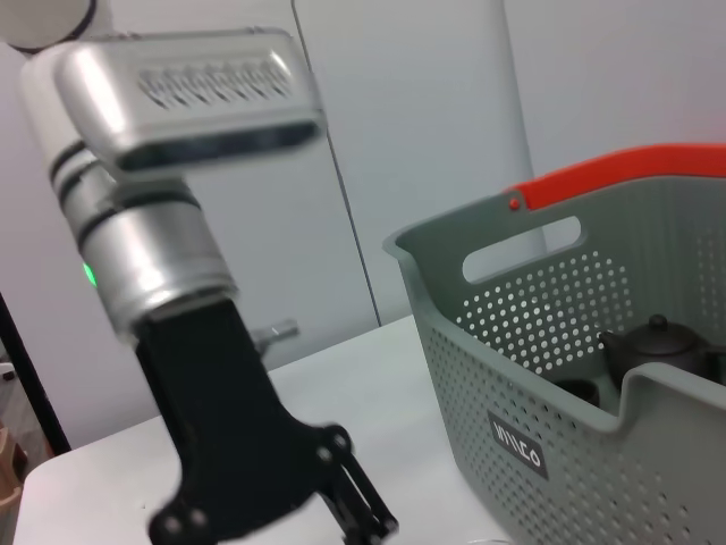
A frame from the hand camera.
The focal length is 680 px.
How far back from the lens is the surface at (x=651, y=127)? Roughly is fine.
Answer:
Its depth is about 26 inches.
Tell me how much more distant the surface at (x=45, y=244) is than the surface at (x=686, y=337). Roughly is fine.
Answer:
Approximately 8 inches.
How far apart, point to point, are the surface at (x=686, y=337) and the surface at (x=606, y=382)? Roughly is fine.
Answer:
Just about 3 inches.
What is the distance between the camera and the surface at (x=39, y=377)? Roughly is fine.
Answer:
I'd say 30 inches.
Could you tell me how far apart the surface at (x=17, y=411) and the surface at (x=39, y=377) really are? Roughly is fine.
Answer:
It comes to 89 inches.
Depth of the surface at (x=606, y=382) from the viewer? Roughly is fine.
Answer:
Somewhere near 23 inches.
